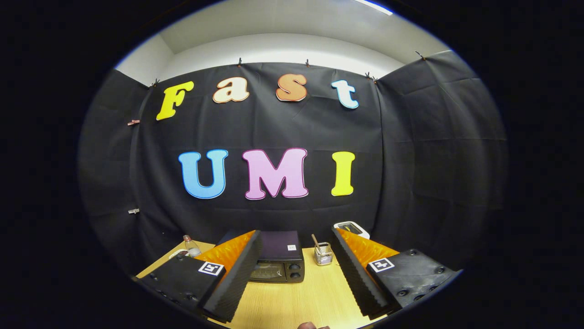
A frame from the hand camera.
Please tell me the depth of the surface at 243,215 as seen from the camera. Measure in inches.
Roughly 31.6in.
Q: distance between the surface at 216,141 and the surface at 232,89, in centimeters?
Roughly 40.8cm.
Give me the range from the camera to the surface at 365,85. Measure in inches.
Roughly 37.0in.
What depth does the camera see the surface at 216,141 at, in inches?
Roughly 30.2in.
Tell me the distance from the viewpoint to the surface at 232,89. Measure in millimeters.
Roughly 770mm.
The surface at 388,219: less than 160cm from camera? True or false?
True.
